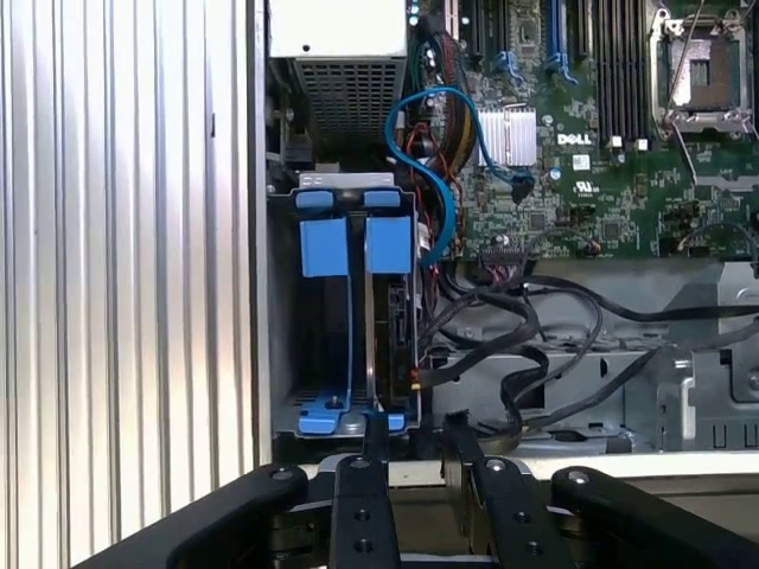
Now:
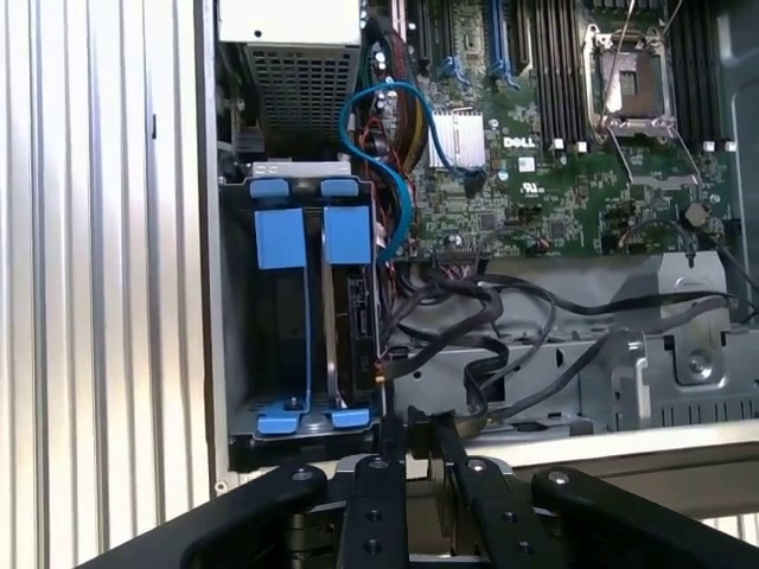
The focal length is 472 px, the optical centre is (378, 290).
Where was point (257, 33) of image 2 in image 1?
[306, 48]
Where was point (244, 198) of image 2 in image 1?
[291, 207]
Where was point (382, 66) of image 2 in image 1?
[433, 64]
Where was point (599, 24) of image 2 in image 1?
[670, 9]
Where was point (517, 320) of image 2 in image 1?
[565, 322]
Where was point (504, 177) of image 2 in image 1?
[556, 175]
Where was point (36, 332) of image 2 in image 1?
[107, 319]
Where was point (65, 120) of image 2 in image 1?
[133, 122]
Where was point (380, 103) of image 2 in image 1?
[429, 101]
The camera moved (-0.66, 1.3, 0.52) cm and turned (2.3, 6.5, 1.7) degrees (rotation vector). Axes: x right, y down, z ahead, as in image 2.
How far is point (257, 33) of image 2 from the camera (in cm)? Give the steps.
In image 1: (306, 48)
Lens distortion: small
Without the rotation = (306, 48) rotated by (-2.3, -6.5, -1.7) degrees = (245, 69)
Disparity in y = 69 - 33 = 36 px
Pixels from centre = 69 - 290 = -221 px
Depth = (focal length × move down - pixels from centre × move ahead) / disparity = (472 × 1.3 - (-221) × 0.52) / 36 = (613.6 - (-114.92)) / 36 = 728.52 / 36 = 20.2 cm
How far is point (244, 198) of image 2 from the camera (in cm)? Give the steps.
In image 1: (291, 207)
Lens distortion: small
Without the rotation = (291, 207) rotated by (-2.3, -6.5, -1.7) degrees = (233, 228)
Disparity in y = 228 - 198 = 30 px
Pixels from centre = 228 - 290 = -62 px
Depth = (focal length × move down - pixels from centre × move ahead) / disparity = (472 × 1.3 - (-62) × 0.52) / 30 = (613.6 - (-32.24)) / 30 = 645.84 / 30 = 21.5 cm
